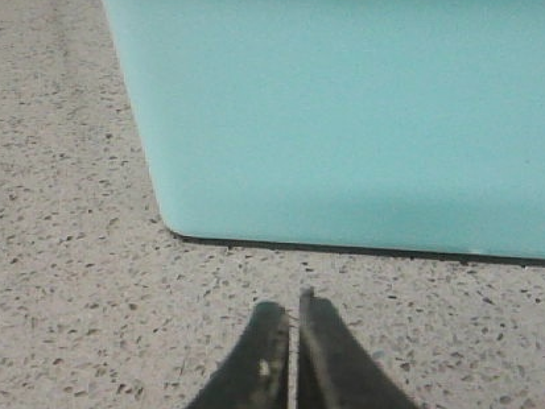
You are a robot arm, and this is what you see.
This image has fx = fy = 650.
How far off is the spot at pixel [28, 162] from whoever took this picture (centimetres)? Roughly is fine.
25 centimetres
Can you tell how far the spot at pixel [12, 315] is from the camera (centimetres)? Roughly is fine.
19 centimetres
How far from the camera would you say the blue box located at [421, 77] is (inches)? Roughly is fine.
6 inches
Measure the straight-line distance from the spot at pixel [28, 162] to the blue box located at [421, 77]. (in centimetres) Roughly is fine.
16 centimetres
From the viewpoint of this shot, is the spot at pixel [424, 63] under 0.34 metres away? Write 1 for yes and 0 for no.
1
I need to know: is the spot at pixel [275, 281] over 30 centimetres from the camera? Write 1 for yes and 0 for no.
0
